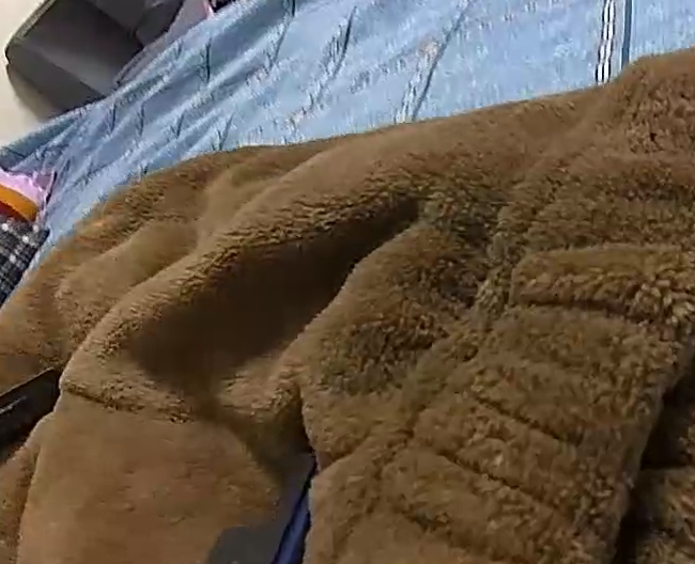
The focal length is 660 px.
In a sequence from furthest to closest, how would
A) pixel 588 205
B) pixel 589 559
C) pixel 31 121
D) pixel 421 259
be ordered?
pixel 31 121
pixel 421 259
pixel 588 205
pixel 589 559

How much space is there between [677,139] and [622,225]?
0.062ft

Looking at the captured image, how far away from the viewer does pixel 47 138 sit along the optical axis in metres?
1.09

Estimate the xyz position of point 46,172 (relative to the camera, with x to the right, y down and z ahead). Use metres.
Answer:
(-0.529, -0.189, 1.053)

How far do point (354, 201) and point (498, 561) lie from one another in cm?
7.9

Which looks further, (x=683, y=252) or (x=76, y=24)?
(x=76, y=24)

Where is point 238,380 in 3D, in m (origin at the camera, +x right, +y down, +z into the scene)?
(-0.024, 0.021, 0.143)

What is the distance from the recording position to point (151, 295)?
0.526ft

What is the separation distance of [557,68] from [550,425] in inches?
10.81

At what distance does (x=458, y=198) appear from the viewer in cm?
11.4

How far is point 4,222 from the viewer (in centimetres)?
87.3

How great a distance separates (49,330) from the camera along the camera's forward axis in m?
0.23

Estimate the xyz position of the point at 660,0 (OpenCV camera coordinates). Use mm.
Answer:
(149, -142, 278)

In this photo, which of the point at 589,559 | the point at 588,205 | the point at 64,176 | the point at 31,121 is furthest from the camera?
the point at 31,121

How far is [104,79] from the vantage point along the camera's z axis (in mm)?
1451

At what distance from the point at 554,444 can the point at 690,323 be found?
23mm

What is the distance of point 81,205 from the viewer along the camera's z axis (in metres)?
0.83

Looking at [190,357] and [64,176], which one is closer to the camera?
[190,357]

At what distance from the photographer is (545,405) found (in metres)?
0.07

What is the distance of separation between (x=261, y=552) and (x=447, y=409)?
0.111ft

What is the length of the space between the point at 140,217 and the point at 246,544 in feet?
0.59

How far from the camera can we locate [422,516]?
0.07m

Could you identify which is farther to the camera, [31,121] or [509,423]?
[31,121]
